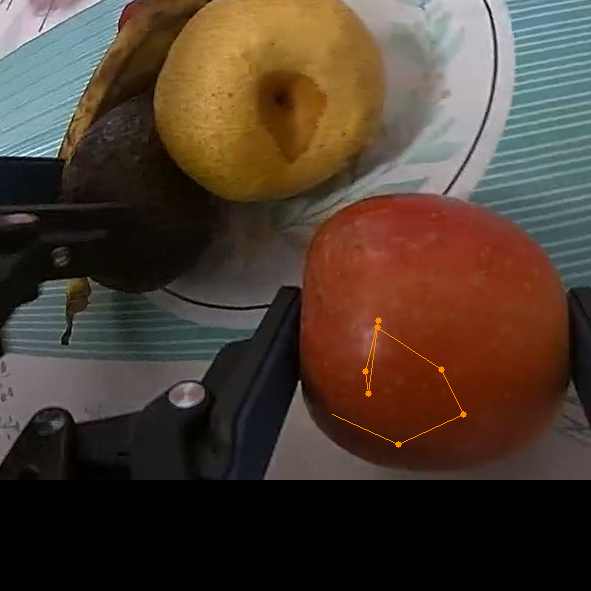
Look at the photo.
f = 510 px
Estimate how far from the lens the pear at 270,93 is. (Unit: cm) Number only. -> 13.5
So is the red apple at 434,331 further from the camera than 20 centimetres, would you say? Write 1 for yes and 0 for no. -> 0
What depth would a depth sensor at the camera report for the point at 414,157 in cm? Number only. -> 16.5
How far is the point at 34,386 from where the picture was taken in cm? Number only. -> 22.1
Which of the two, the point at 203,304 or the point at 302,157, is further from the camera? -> point at 203,304
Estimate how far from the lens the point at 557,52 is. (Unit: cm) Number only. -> 15.2
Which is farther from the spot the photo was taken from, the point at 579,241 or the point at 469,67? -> point at 469,67
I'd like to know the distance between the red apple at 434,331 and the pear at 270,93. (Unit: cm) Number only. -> 8.1
